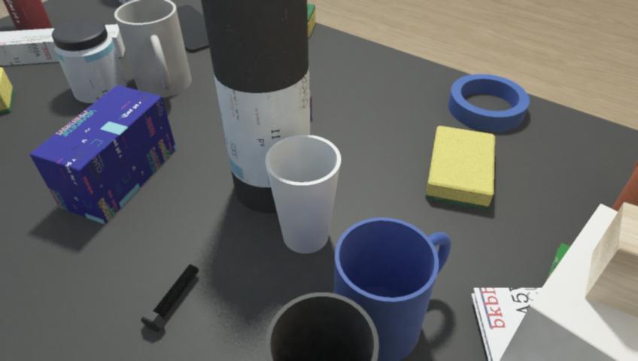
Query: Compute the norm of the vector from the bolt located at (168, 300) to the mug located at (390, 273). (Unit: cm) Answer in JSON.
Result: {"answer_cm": 20.1}
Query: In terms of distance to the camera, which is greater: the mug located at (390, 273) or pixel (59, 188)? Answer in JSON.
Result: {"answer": "pixel (59, 188)"}
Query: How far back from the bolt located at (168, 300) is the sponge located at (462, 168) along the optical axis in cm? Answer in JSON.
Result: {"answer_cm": 10.2}
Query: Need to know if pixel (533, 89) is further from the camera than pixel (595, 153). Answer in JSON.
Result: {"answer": true}
